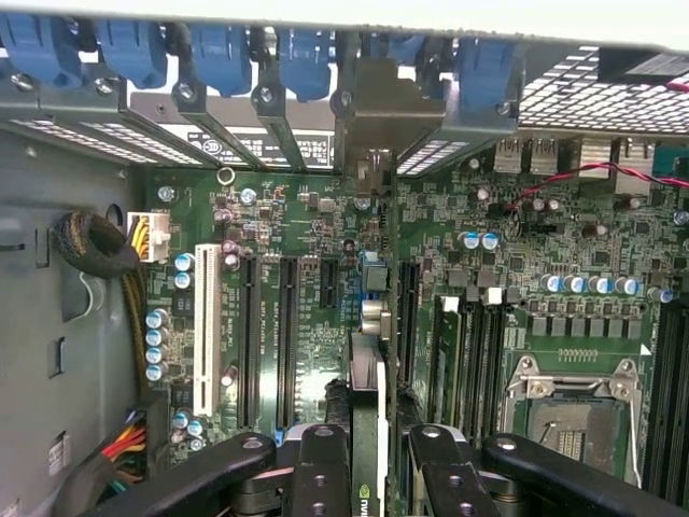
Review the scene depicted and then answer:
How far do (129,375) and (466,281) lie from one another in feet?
0.594

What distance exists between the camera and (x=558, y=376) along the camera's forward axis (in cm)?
22.6

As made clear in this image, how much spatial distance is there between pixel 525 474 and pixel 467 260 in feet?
0.451

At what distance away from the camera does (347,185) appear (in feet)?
0.716

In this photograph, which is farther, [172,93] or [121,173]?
[121,173]

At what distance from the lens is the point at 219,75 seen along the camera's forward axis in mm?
97

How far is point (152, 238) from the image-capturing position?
0.642 feet

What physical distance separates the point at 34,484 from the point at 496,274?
8.61 inches

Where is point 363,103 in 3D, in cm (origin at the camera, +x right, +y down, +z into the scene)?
(0.5, -4.1, 10.8)

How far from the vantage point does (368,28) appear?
7.0 cm

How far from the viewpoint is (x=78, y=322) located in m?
0.175

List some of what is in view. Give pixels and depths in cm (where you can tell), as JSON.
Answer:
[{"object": "gray metal plate", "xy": [373, 120], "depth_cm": 11.1}, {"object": "green board", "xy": [291, 206], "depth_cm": 21.8}, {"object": "gpu card", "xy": [368, 388]}]

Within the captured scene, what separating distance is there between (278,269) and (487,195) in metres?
0.112

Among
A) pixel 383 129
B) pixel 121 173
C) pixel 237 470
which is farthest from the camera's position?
pixel 121 173

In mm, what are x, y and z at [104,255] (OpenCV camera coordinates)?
(-92, -3, 162)

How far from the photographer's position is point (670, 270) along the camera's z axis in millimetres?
226

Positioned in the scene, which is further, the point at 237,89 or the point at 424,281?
the point at 424,281

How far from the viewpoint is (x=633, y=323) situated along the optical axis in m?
0.221
